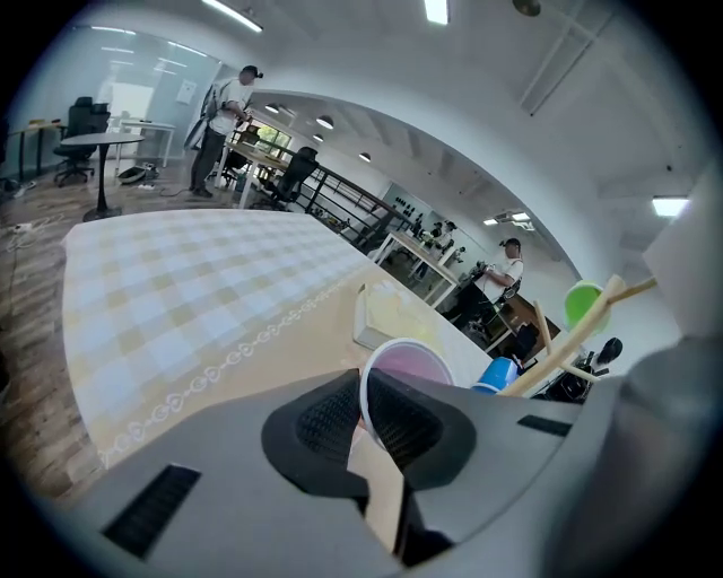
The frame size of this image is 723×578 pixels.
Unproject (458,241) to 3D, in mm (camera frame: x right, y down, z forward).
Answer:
(2715, -1310, 4313)

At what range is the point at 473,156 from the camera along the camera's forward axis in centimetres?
179.2

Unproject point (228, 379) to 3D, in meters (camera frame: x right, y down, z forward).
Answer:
(-0.144, 0.101, 0.146)

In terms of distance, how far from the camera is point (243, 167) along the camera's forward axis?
7.847 feet

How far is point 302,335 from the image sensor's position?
0.829ft

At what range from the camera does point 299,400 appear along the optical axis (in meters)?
0.068

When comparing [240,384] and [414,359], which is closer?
[414,359]

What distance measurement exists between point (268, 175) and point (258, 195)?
26.31 inches

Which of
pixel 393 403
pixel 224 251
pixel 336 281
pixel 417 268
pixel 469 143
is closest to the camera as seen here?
pixel 393 403

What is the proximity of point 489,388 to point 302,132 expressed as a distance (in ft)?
20.799

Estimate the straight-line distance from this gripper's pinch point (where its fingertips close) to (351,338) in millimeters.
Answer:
206

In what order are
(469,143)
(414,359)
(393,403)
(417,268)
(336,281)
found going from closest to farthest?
(393,403)
(414,359)
(336,281)
(469,143)
(417,268)

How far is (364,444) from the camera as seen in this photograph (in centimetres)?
16.9

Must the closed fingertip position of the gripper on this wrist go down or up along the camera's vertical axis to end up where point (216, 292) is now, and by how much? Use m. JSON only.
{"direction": "up", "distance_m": 0.046}

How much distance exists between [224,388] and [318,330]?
0.164 metres

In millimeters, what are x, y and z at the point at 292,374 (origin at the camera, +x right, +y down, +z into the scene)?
(-88, 111, 197)

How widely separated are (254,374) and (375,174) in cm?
498.4

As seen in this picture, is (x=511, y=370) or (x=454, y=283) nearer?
(x=511, y=370)

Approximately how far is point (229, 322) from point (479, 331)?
4.673m

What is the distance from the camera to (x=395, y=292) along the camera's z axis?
23.19 inches

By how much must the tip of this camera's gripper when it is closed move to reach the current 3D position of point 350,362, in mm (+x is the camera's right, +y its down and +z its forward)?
(-24, 69, 154)

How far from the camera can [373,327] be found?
29.2 centimetres

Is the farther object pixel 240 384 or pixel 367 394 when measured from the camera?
pixel 240 384

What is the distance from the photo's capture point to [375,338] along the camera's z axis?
0.995 feet

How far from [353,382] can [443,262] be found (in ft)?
8.543

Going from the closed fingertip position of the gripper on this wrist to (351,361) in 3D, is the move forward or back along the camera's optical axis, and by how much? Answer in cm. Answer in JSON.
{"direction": "forward", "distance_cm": 15.7}

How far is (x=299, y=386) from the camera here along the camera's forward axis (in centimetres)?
8.0
